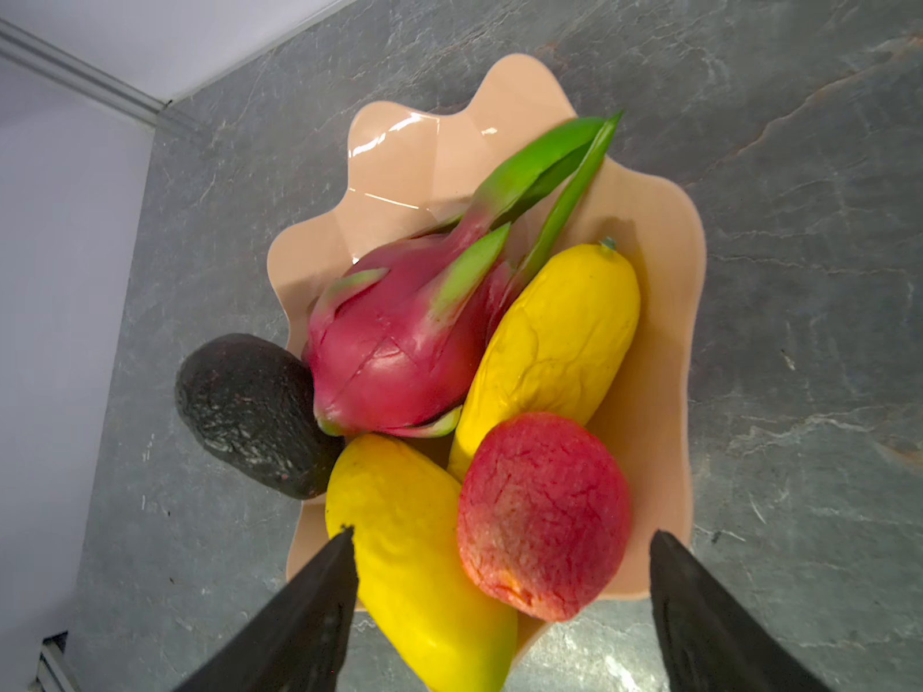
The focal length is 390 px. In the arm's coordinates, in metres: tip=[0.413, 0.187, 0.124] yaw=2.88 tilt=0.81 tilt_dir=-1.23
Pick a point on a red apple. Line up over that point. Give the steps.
Red apple: pixel (540, 515)
Where the gripper would land: (526, 534)
Error right in the image ≈ 0.003 m
Error up in the image ≈ 0.005 m
Image right, in the arm's axes = (cos(yaw), sin(yaw)) = (cos(2.88), sin(2.88)) = (-0.966, 0.259)
Image up, in the arm's axes = (-sin(yaw), cos(yaw)) = (-0.259, -0.966)
Move = error right × image right + error up × image up = 0.003 × (-0.966, 0.259) + 0.005 × (-0.259, -0.966) = (-0.004, -0.004) m
New position = tip + move = (0.413, 0.187) + (-0.004, -0.004) = (0.409, 0.183) m
Distance to move = √((-0.004)² + (-0.004)²) = 0.006 m
Lined up before the move (within 0.02 m)? 0.006 < 0.02, so yes
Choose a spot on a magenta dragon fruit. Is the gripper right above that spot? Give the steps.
Magenta dragon fruit: pixel (398, 353)
Where the gripper would land: (526, 534)
Error right in the image ≈ -0.063 m
Error up in the image ≈ 0.053 m
Image right, in the arm's axes = (cos(yaw), sin(yaw)) = (cos(2.88), sin(2.88)) = (-0.966, 0.259)
Image up, in the arm's axes = (-sin(yaw), cos(yaw)) = (-0.259, -0.966)
Move = error right × image right + error up × image up = -0.063 × (-0.966, 0.259) + 0.053 × (-0.259, -0.966) = (0.047, -0.068) m
New position = tip + move = (0.413, 0.187) + (0.047, -0.068) = (0.460, 0.119) m
Distance to move = √(0.047² + (-0.068)²) = 0.083 m
Lined up (within 0.02 m)? 0.083 ≥ 0.02, so no
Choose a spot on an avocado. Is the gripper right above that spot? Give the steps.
Avocado: pixel (248, 407)
Where the gripper would land: (526, 534)
Error right in the image ≈ -0.145 m
Error up in the image ≈ 0.033 m
Image right, in the arm's axes = (cos(yaw), sin(yaw)) = (cos(2.88), sin(2.88)) = (-0.966, 0.259)
Image up, in the arm's axes = (-sin(yaw), cos(yaw)) = (-0.259, -0.966)
Move = error right × image right + error up × image up = -0.145 × (-0.966, 0.259) + 0.033 × (-0.259, -0.966) = (0.132, -0.069) m
New position = tip + move = (0.413, 0.187) + (0.132, -0.069) = (0.545, 0.118) m
Distance to move = √(0.132² + (-0.069)²) = 0.149 m
Lined up (within 0.02 m)? 0.149 ≥ 0.02, so no
